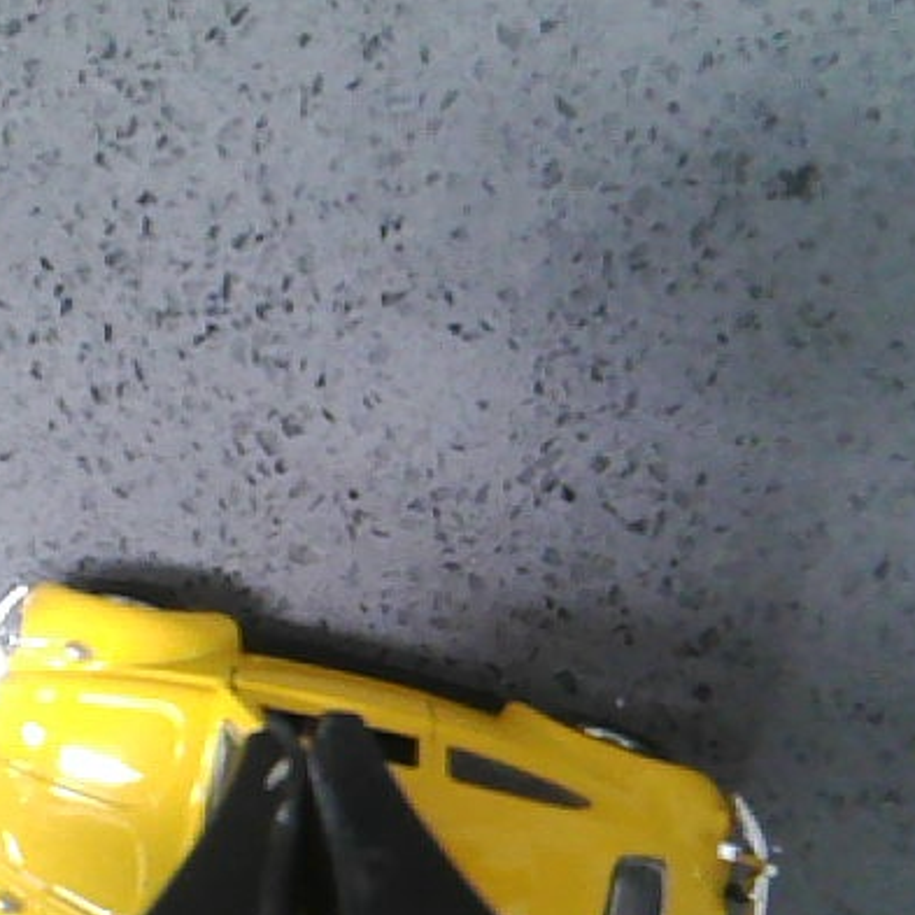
1. which direction should the robot hand go, and how much, to face the yellow beetle straight on
Options: left: 3.5 cm, then down: 1.6 cm | right: 3.5 cm, then down: 1.6 cm
right: 3.5 cm, then down: 1.6 cm
